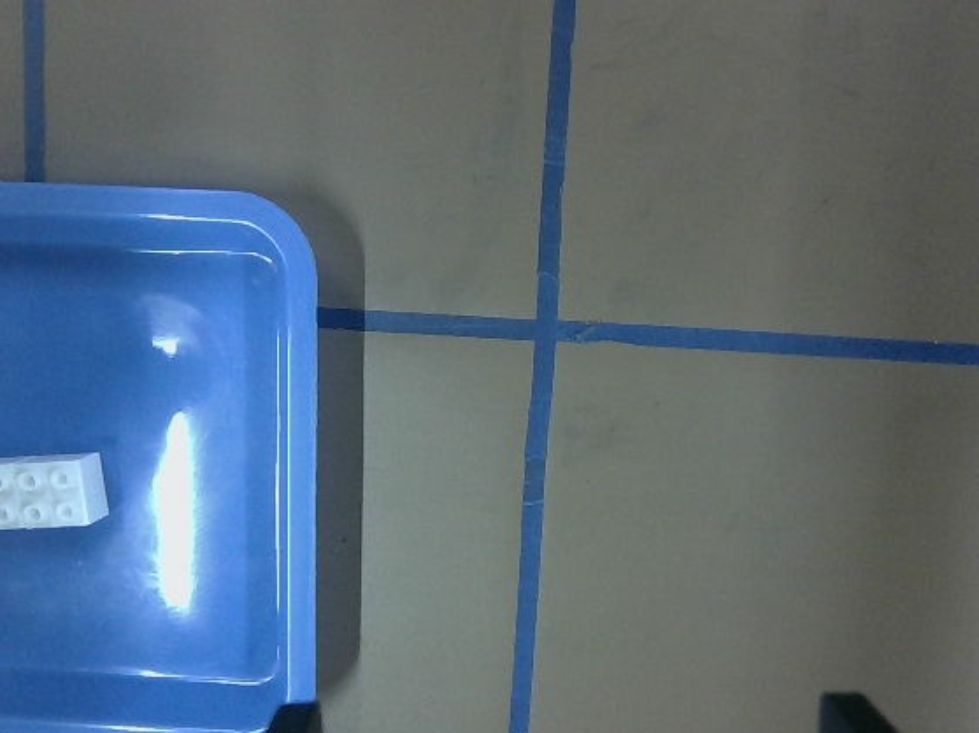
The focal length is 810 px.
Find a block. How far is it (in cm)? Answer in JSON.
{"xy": [23, 491], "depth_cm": 38.6}
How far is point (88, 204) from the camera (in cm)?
35.2
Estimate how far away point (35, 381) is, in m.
0.398
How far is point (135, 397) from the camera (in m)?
0.397
